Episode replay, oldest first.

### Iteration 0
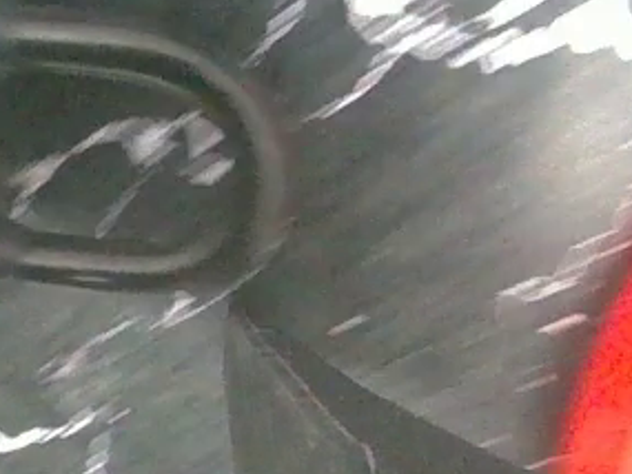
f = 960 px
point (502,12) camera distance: 12.3 centimeters
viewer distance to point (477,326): 15.0 centimeters

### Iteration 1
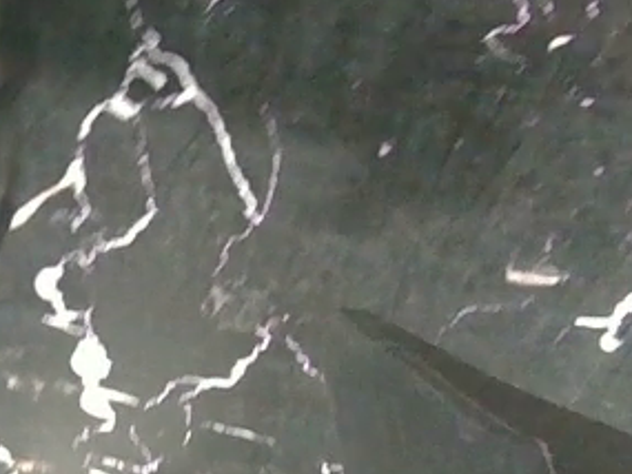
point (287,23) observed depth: 13.9 centimeters
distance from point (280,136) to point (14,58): 4.3 centimeters

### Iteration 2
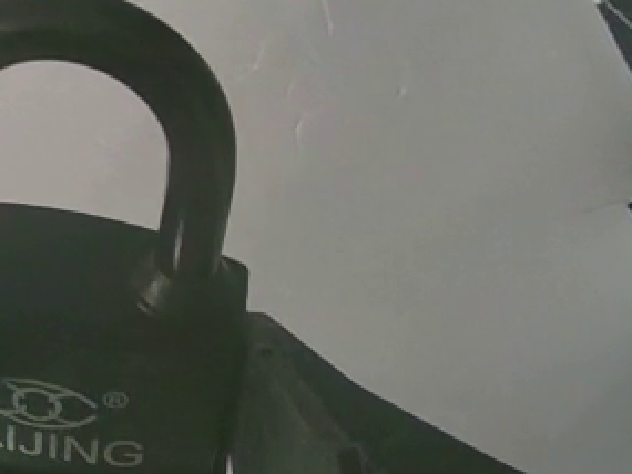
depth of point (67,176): 70.1 centimeters
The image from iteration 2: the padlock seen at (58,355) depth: 12.5 centimeters

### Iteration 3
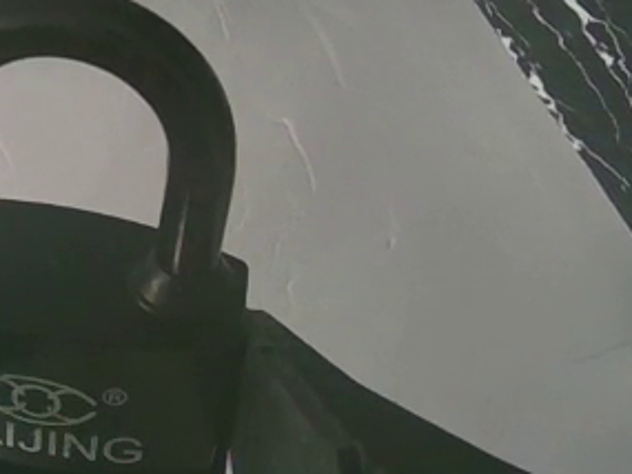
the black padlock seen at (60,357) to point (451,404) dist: 66.7 centimeters
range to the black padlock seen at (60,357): 12.7 centimeters
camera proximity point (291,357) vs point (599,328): point (291,357)
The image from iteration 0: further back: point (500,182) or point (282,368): point (500,182)
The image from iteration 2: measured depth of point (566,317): 83.2 centimeters
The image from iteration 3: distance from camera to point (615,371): 80.6 centimeters
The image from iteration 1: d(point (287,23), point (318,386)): 9.0 centimeters
